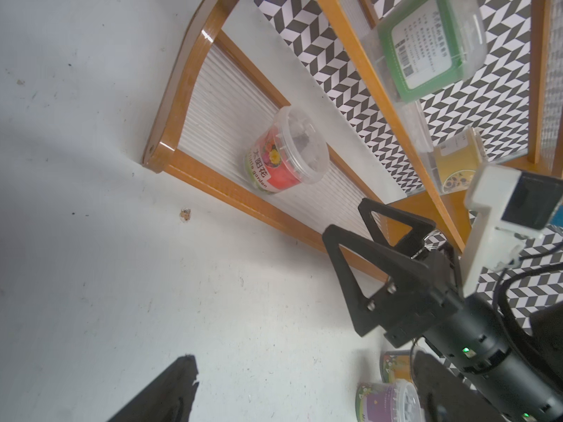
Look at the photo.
Between pixel column 504, row 134 and pixel column 244, row 374, what's the distance?
a) 856 millimeters
b) 484 millimeters
c) 2675 millimeters
d) 1513 millimeters
Answer: a) 856 millimeters
What's the straight distance from pixel column 512, row 17 over to pixel column 27, row 243?
a) 416 millimeters
b) 718 millimeters
Answer: b) 718 millimeters
Estimate how far from the lens pixel column 29, row 62 is.
a) 90 millimeters
b) 168 millimeters
c) 48 millimeters
Answer: b) 168 millimeters
How far into the scene is pixel column 244, row 374, counting from the camera?
a) 202 millimeters
b) 95 millimeters
c) 431 millimeters
d) 919 millimeters
Answer: a) 202 millimeters
